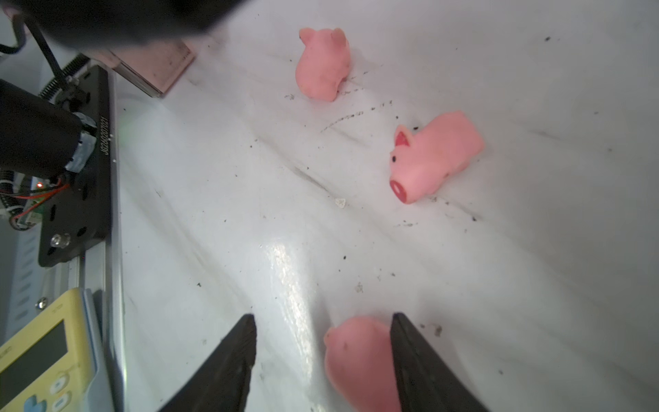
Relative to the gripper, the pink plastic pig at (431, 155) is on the right.
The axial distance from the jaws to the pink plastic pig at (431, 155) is 3.7 centimetres.
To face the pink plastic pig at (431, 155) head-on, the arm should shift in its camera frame up.
